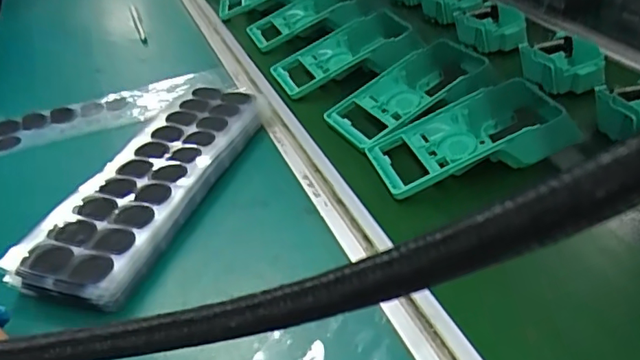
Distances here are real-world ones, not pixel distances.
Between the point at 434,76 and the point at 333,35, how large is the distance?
206mm

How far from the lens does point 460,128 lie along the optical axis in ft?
1.71

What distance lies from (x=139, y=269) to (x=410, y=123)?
0.935 feet

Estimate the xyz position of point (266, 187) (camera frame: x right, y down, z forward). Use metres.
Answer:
(-0.050, 0.007, 0.492)

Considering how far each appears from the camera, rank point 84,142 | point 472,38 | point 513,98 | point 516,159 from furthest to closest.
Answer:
1. point 472,38
2. point 84,142
3. point 513,98
4. point 516,159

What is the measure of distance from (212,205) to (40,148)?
257 millimetres

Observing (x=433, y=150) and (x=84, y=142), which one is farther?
(x=84, y=142)

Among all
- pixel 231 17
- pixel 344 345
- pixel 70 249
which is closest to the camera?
pixel 344 345

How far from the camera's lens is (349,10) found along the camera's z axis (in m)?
0.75

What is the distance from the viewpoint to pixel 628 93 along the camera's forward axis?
1.735ft

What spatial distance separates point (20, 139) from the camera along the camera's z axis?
23.57 inches

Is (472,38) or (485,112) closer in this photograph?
(485,112)

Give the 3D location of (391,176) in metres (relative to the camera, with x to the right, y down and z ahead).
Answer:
(0.065, -0.003, 0.485)

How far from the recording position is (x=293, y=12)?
768 millimetres

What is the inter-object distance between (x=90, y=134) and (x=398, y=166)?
1.129ft

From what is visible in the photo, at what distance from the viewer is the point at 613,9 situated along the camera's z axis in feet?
2.31

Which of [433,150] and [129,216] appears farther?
[433,150]

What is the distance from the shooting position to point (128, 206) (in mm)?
439

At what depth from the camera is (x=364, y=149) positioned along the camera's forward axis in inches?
20.30

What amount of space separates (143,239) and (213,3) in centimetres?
75.0

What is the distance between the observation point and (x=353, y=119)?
1.910ft

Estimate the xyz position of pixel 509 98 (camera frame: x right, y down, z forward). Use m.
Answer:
(0.187, -0.080, 0.521)

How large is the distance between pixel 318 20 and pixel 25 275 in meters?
0.51
